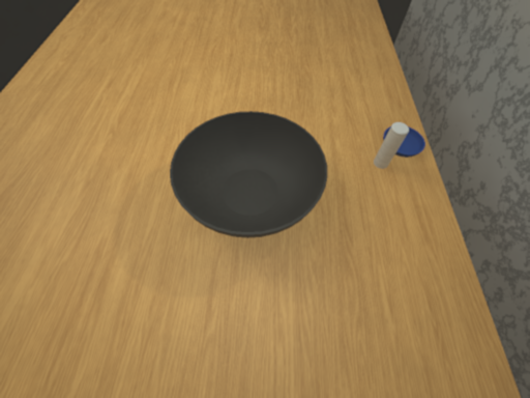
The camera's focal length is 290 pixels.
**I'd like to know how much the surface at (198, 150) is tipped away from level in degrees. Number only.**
61

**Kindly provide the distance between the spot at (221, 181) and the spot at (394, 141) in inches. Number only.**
9.8

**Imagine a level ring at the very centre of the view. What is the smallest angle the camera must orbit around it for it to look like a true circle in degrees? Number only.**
33

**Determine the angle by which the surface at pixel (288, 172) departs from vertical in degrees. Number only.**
55

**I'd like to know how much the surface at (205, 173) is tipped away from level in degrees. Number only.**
40

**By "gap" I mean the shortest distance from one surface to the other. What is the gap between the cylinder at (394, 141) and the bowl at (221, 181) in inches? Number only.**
4.0

